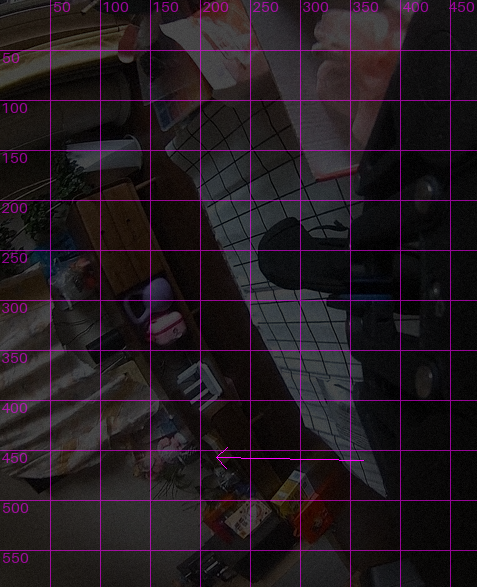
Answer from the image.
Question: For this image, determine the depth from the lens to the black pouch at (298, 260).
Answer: 0.5 feet

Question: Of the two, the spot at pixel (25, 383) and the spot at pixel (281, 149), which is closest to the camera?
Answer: the spot at pixel (281, 149)

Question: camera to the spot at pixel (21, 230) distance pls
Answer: 4.2 feet

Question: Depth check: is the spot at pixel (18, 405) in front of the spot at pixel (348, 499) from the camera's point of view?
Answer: yep

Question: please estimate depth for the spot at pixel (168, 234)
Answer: 5.6 feet

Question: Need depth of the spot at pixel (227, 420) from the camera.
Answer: 5.7 feet

